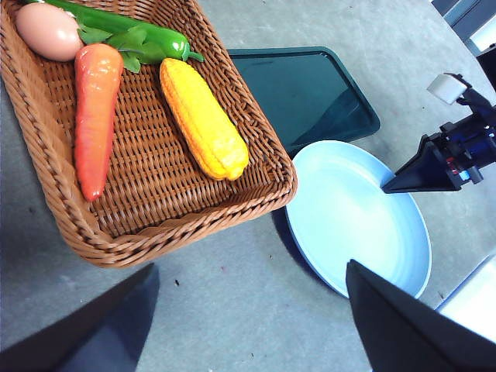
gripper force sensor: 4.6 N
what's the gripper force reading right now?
4.6 N
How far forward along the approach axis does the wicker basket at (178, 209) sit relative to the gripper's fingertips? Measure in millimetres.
178
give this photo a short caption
a wicker basket of colorful food items sits beside a pale blue plate on a gray surface.
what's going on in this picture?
a woven basket holding a corn cob, a long orange-red item, a long green item and a pinkish egg-shaped item sits on a gray surface, next to a pale blue plate and a dark green tray, with dark gripper parts at the edges.
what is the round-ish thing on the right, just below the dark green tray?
it's a pale blue plate.
